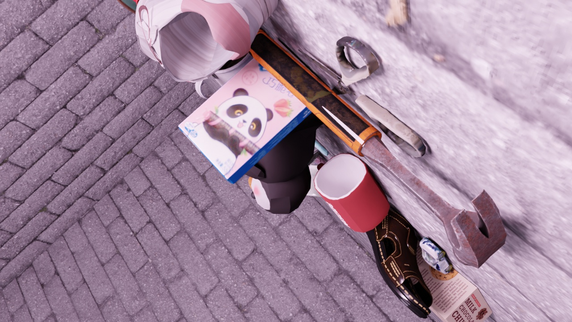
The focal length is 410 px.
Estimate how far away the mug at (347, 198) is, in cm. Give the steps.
Opposite edges: (327, 161), (380, 223)
Actual span ≈ 13.0 cm
Span in pixels = √((380 − 327)² + (223 − 161)²) = 82 px
Distance = focal length × actual span ÷ span in pixels = 410 × 13.0 ÷ 82 = 65.0 cm
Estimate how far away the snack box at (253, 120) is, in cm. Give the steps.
Opposite edges: (206, 158), (284, 86)
Actual span ≈ 12.2 cm
Span in pixels = √((284 − 206)² + (158 − 86)²) = 106 px
Distance = focal length × actual span ÷ span in pixels = 410 × 12.2 ÷ 106 = 47.2 cm
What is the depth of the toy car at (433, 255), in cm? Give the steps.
Opposite edges: (419, 242), (451, 269)
Actual span ≈ 6.7 cm
Span in pixels = √((451 − 419)² + (269 − 242)²) = 42 px
Distance = focal length × actual span ÷ span in pixels = 410 × 6.7 ÷ 42 = 65.4 cm
